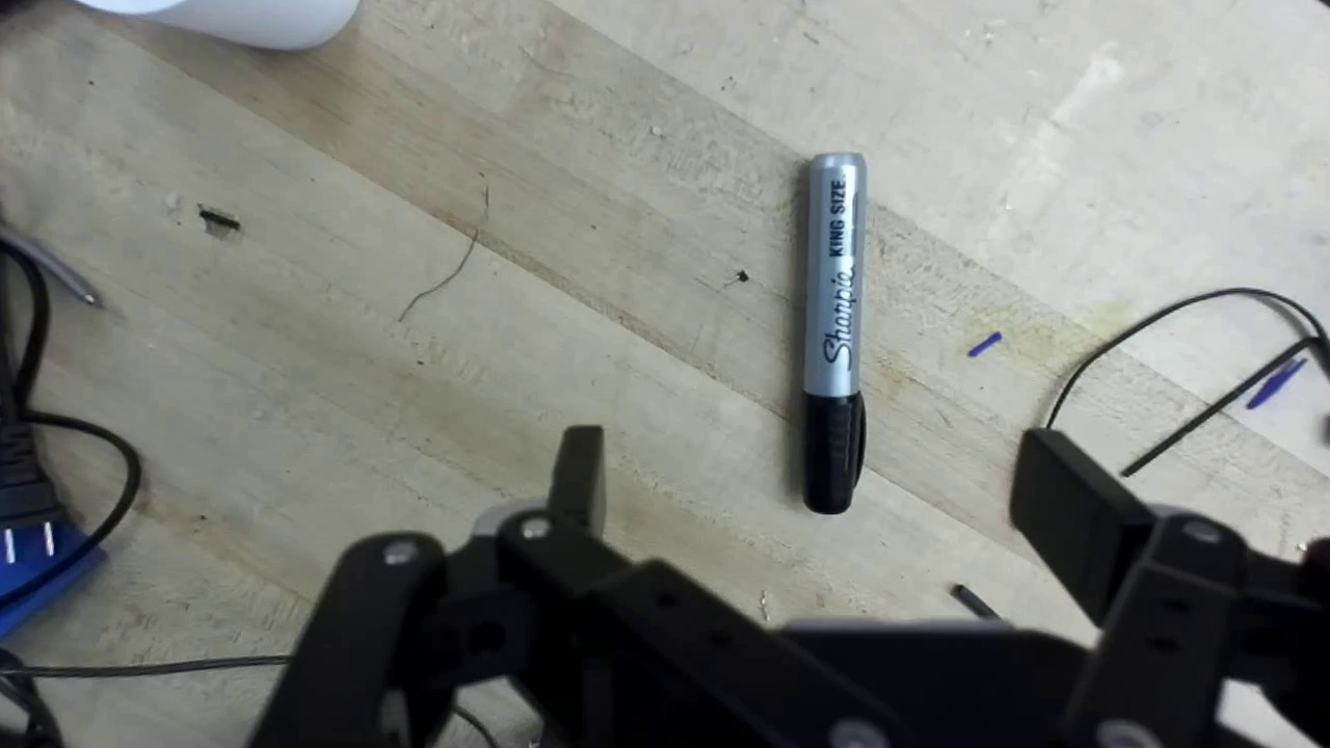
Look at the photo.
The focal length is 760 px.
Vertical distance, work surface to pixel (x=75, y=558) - 2 cm
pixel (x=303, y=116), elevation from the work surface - 0 cm
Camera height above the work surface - 30 cm
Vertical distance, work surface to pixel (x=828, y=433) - 2 cm
